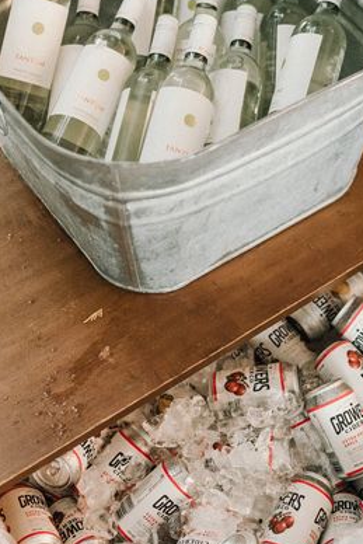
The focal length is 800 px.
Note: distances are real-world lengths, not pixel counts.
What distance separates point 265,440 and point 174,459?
0.45 ft

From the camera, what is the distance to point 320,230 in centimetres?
116

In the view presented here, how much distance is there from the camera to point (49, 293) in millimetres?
1096

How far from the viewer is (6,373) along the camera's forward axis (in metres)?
1.03

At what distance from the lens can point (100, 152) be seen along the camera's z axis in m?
1.08

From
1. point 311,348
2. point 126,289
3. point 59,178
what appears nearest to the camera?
point 59,178

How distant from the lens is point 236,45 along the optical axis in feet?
3.64

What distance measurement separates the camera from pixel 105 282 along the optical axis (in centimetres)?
111

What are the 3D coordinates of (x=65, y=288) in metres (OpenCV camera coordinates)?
(-0.16, 0.02, 1.10)

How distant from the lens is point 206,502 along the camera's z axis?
114cm

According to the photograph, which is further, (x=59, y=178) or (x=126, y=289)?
(x=126, y=289)

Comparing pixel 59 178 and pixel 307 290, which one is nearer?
pixel 59 178

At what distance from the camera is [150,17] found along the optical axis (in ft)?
4.02

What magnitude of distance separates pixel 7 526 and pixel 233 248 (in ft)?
1.57

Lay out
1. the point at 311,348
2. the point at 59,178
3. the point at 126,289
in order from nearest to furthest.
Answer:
the point at 59,178, the point at 126,289, the point at 311,348

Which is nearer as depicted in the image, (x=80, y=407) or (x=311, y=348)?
(x=80, y=407)

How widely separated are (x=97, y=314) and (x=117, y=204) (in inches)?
9.6

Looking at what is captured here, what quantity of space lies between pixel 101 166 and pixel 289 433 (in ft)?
1.93

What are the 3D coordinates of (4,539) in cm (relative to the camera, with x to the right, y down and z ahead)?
(-21, 32, 96)

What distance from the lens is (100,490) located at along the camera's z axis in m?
1.17

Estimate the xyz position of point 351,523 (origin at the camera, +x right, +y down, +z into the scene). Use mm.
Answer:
(229, 340, 1076)

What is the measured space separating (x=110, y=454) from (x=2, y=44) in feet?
2.05

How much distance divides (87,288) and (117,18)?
1.21 ft
